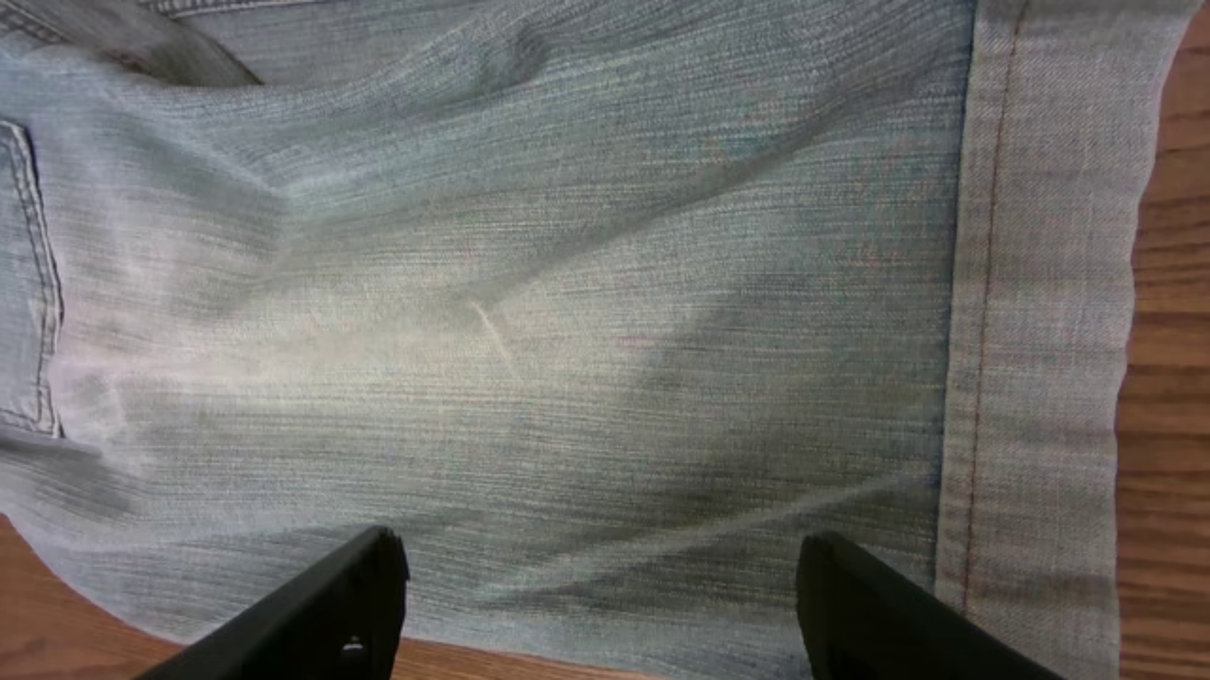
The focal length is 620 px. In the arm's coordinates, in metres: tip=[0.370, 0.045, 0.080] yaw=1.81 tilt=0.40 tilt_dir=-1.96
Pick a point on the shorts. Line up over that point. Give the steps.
Shorts: pixel (566, 284)
Where the gripper would land: (700, 400)
Error right in the picture ≈ -0.042 m
Error up in the picture ≈ 0.032 m
Picture right, in the arm's axes = (cos(yaw), sin(yaw)) = (cos(1.81), sin(1.81)) = (-0.237, 0.972)
Picture up, in the arm's axes = (-sin(yaw), cos(yaw)) = (-0.972, -0.237)
Move = error right · picture right + error up · picture up = -0.042 · (-0.237, 0.972) + 0.032 · (-0.972, -0.237) = (-0.021, -0.048) m
Goal = tip + move = (0.370, 0.045) + (-0.021, -0.048) = (0.349, -0.003) m
Distance to move = √((-0.021)² + (-0.048)²) = 0.052 m
Lined up to begin with (within 0.02 m)? 0.052 ≥ 0.02, so no
